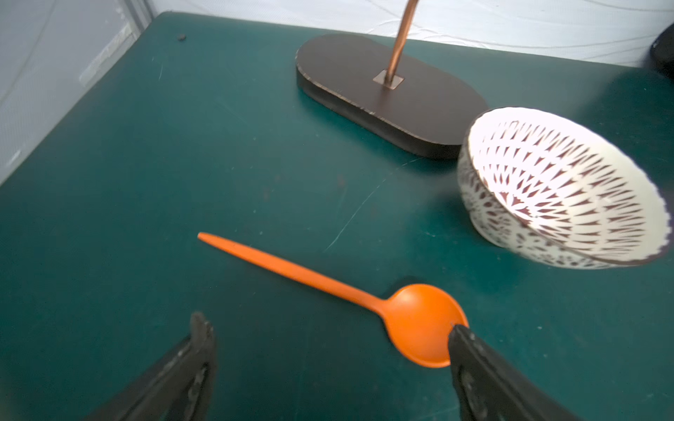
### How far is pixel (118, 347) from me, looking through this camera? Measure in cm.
12.6 centimetres

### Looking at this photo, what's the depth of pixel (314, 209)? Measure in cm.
18.1 centimetres

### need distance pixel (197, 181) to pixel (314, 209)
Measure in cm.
9.4 centimetres

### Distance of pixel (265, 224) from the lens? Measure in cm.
17.1 centimetres

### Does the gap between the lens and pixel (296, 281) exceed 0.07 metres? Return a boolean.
true

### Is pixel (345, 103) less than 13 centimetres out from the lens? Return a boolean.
false

